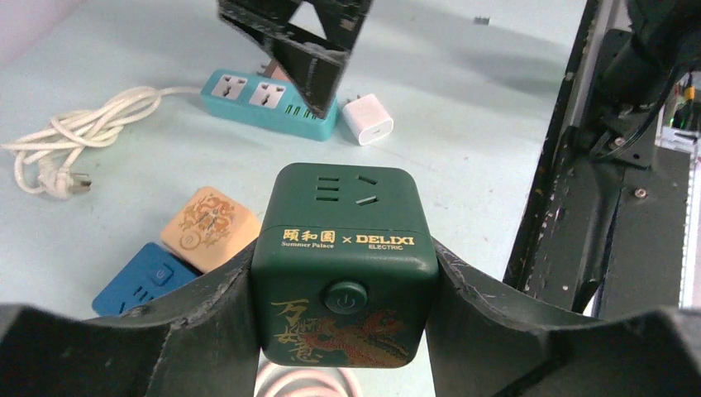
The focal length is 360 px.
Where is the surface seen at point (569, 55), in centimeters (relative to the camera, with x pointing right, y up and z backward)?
(27.4, 18.2, -44.5)

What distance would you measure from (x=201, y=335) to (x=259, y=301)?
36mm

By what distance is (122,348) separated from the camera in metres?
0.049

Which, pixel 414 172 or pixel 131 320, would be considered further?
pixel 414 172

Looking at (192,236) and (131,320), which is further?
(192,236)

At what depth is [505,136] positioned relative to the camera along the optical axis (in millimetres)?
395

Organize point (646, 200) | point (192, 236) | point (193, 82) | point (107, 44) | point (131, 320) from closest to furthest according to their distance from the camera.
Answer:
point (131, 320) < point (192, 236) < point (646, 200) < point (193, 82) < point (107, 44)

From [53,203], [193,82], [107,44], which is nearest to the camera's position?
[53,203]

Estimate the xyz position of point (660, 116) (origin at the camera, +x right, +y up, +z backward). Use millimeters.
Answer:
(341, 92, -391)

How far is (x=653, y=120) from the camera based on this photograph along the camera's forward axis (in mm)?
374

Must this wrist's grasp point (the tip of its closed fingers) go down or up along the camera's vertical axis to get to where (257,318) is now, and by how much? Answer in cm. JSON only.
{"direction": "down", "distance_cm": 2.0}

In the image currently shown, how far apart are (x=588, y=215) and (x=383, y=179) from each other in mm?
304

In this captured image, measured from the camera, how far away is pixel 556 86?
0.423 m

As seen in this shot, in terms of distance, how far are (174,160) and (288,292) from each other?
364 mm

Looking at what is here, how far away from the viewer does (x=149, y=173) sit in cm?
40.1

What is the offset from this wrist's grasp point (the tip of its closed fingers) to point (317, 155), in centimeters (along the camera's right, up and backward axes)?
(-3.7, 6.7, -24.8)

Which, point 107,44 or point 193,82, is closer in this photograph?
point 193,82

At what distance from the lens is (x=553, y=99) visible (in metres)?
0.415

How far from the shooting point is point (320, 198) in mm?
122

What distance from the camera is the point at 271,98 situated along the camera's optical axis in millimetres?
399

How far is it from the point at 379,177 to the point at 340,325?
0.181 ft

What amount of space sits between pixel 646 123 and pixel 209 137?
47.7 centimetres

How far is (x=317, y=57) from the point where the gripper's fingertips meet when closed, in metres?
0.182

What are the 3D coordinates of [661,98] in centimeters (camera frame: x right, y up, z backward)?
(31.8, 10.4, -36.3)

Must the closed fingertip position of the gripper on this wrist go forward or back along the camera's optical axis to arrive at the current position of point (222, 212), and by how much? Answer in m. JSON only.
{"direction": "forward", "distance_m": 0.124}

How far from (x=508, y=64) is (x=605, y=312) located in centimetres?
30.3

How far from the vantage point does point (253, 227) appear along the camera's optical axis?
277mm
